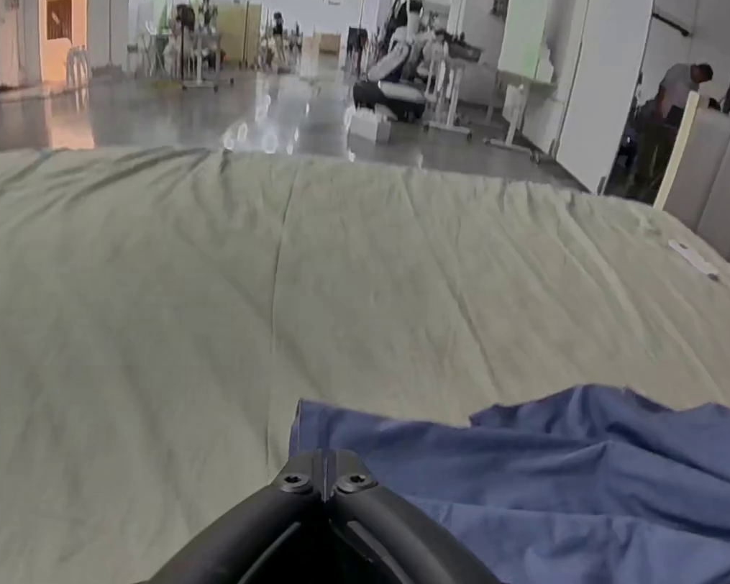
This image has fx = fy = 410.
Query: Please tell me the depth of the surface at <286, 132> as seen from the camera. Answer in inches.
Result: 123.2
Query: How far into the scene is the surface at <373, 427>, counting from the camera, in inches?
Result: 12.1
Query: Which has the larger depth value, the surface at <331, 52> or the surface at <372, 385>?
Result: surface at <331, 52>
Query: How far does the surface at <608, 461> lie from the point of view of this shot, in inches?
Result: 12.2
Query: Please give distance of the surface at <129, 557> from the surface at <373, 427>. Answer in inches.
Result: 7.9
Query: What's the range from the camera to the surface at <608, 181>, in inches?
Result: 96.8
Query: Depth estimate for the surface at <129, 557>, please. Answer in inches.
Result: 7.6
